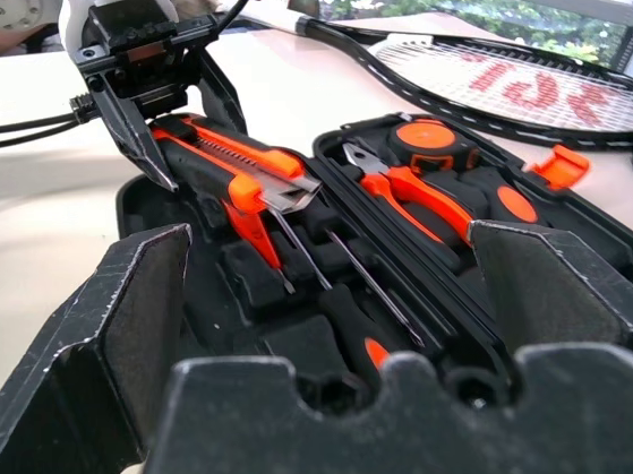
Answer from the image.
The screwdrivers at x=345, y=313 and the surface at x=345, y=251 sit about 4.8 centimetres from each other.
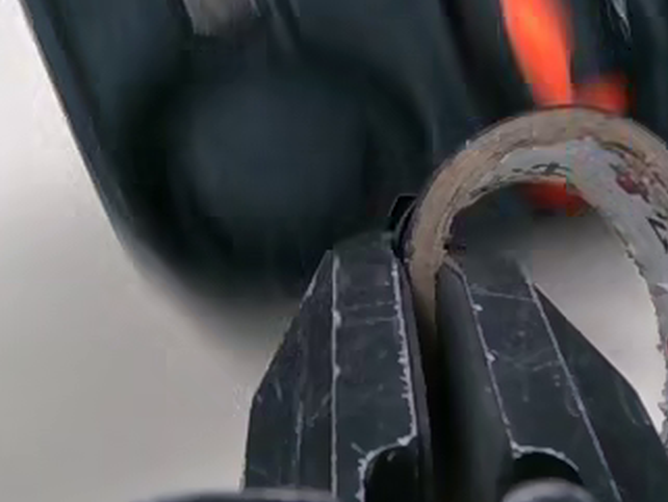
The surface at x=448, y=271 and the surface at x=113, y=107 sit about 8.6 centimetres from each other.
